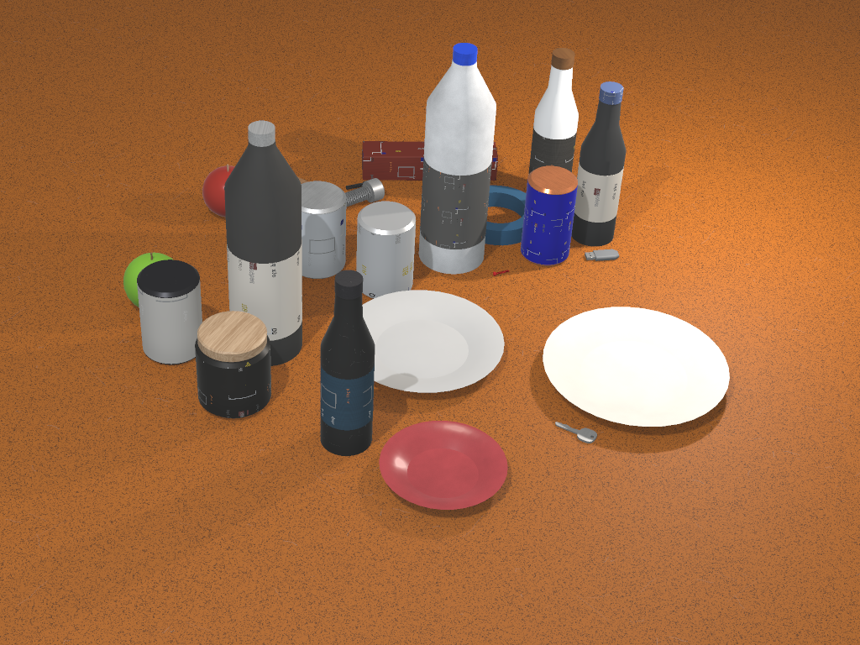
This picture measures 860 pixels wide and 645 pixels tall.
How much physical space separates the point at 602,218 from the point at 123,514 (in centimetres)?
78.1

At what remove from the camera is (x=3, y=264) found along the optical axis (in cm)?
200.8

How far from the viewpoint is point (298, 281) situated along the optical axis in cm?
182.6

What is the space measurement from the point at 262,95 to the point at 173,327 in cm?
66.2

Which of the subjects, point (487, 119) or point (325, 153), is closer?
point (487, 119)

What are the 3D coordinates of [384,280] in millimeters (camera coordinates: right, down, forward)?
(-58, -54, 1960)

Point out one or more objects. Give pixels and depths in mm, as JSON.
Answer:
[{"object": "plate", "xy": [636, 366], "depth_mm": 1898}]

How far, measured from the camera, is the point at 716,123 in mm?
2377

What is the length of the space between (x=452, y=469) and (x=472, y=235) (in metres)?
0.390

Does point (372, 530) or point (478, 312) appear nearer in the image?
point (372, 530)

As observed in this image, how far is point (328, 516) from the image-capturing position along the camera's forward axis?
1678mm

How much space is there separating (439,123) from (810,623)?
0.747m

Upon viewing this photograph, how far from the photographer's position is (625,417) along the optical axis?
5.922 feet

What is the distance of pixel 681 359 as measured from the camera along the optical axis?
1910 millimetres

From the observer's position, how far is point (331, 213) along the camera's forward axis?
1.952 m

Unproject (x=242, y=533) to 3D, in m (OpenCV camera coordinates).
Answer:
(-0.202, 0.227, 1.651)

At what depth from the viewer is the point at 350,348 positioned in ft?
5.456

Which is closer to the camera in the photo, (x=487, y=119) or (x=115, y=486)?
(x=115, y=486)
